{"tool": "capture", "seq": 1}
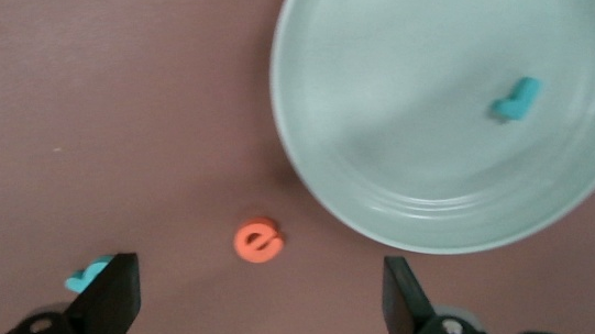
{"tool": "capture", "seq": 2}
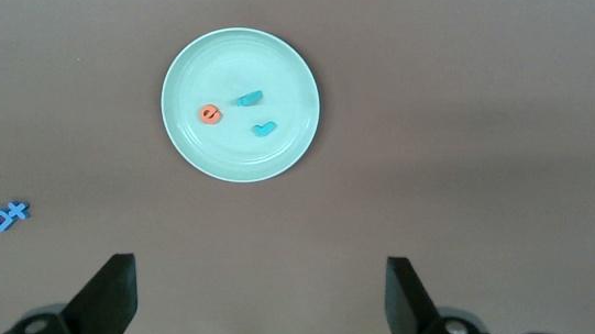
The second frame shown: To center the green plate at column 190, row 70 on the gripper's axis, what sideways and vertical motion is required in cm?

11.7 cm left, then 6.7 cm up

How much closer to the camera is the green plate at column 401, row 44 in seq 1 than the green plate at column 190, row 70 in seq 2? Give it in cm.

31.0 cm

